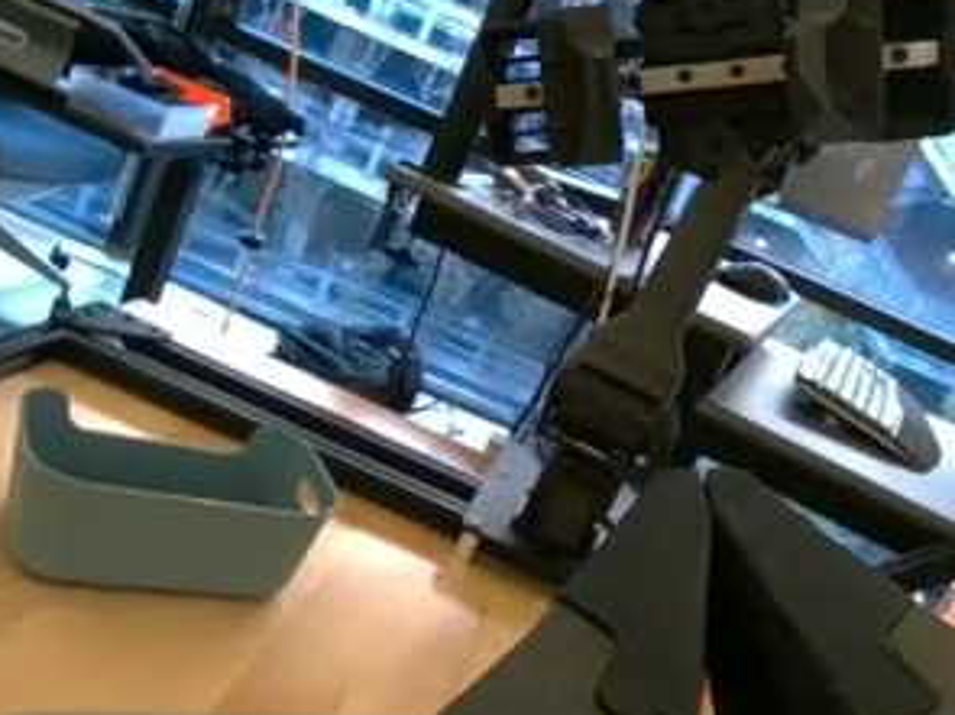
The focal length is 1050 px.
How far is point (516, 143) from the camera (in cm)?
45.1
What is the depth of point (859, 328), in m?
3.50
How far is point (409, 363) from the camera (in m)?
3.19
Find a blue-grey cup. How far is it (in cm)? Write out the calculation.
Location: (163, 499)
Edges: (11, 478), (321, 529)
Size in pixels = √((321 − 11)² + (529 − 478)²) = 314 px
Real size ≈ 14.4 cm
Depth = focal length × real size ÷ size in pixels = 1050 × 14.4 ÷ 314 = 48.2 cm
